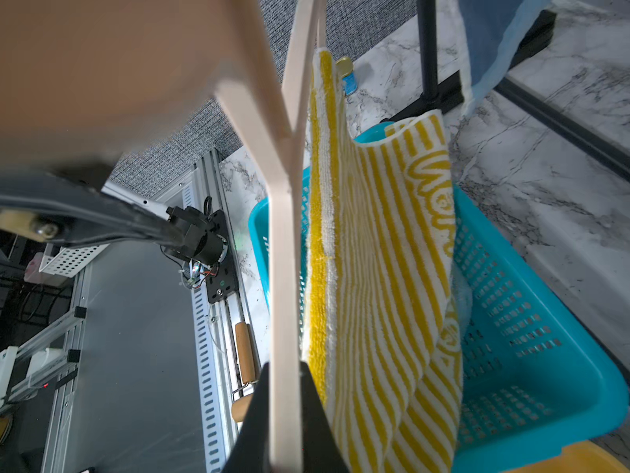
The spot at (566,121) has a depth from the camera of 0.383 m.
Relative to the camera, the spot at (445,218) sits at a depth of 0.246 m.
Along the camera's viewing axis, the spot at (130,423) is 0.485 m out.
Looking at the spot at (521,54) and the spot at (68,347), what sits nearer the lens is the spot at (521,54).
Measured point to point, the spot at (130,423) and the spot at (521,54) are 0.924 m apart.
